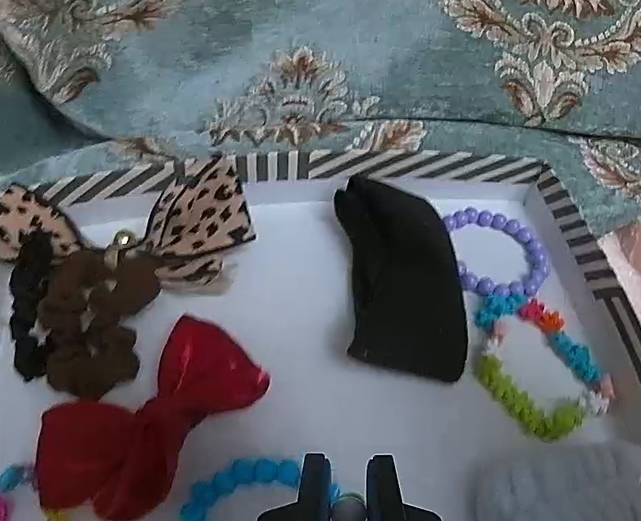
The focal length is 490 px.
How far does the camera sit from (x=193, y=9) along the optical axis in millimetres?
263

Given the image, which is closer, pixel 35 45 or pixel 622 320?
pixel 622 320

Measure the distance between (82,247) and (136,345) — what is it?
5.6 cm

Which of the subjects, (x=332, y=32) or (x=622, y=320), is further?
(x=332, y=32)

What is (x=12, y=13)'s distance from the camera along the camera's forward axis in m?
0.214

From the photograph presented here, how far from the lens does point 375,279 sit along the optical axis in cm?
22.0

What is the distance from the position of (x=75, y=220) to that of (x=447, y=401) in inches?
8.69

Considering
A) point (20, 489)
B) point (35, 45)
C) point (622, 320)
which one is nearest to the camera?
point (20, 489)

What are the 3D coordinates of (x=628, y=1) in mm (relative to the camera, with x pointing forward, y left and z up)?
(280, -222, 211)

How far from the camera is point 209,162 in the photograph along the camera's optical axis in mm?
225

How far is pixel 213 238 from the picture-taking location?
9.38 inches

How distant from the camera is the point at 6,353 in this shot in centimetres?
20.8

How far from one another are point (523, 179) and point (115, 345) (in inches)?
9.77

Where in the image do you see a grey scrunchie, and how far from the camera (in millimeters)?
(558,503), 140 millimeters

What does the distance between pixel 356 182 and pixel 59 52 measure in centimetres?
19.7

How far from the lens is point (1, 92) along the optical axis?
24.8cm

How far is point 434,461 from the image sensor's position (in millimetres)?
189

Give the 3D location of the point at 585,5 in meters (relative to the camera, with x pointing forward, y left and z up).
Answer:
(0.283, -0.183, 0.195)
